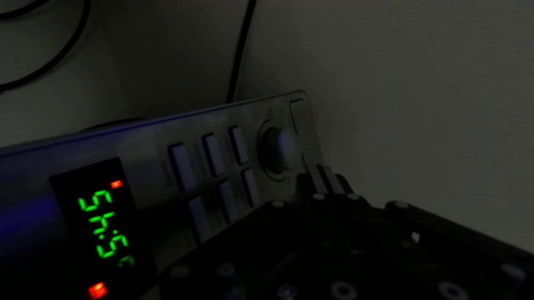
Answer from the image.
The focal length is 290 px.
If something were placed exactly halfway between the display and the round knob, would it appear to the left of the display?
A: yes B: no
Answer:
B: no
Which side of the round knob, left or right in the image, would need padding to protect it from a sideways knock against the display?
A: left B: right
Answer:
A: left
